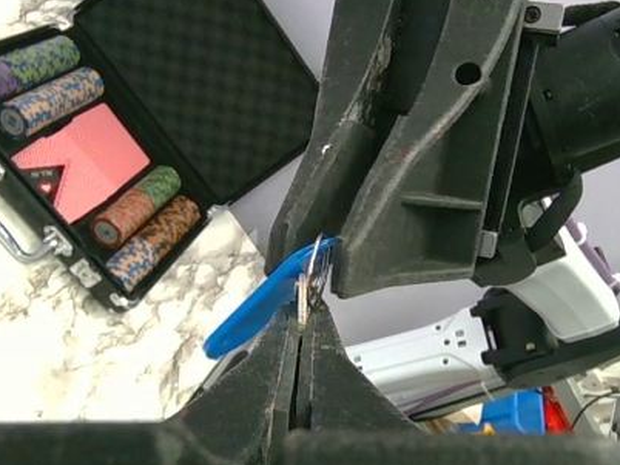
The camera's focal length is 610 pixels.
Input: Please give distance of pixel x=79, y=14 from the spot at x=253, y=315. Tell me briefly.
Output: Just about 0.700 m.
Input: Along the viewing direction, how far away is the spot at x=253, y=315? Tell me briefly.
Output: Around 0.155 m.
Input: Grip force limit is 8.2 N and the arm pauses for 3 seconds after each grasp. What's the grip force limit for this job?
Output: 8.2 N
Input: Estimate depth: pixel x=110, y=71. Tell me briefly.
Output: 0.755 m.
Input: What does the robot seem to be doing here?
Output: Gripping a small blue item
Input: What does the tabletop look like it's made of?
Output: It looks like white marble, or a surface printed to resemble it.
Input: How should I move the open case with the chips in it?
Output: Keep it level so nothing spills
